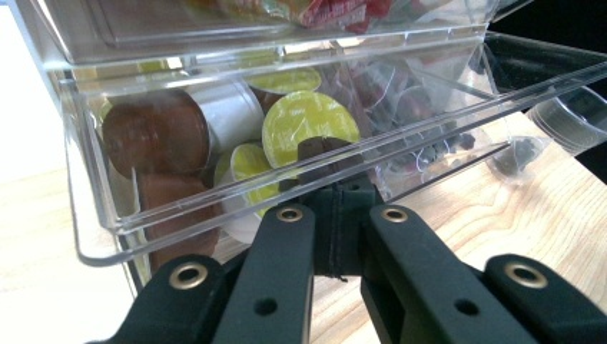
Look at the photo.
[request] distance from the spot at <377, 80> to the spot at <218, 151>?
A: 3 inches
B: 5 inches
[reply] B
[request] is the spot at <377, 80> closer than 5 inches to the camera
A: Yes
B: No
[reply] B
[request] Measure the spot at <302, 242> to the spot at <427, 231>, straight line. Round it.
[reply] 1 inch
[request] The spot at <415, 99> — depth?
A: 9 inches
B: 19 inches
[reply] A
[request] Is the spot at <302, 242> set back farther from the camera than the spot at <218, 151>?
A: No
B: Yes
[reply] A
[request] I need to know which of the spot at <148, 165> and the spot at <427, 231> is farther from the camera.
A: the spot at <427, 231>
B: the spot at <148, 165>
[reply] B
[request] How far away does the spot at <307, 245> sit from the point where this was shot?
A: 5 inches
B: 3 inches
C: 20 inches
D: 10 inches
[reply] B
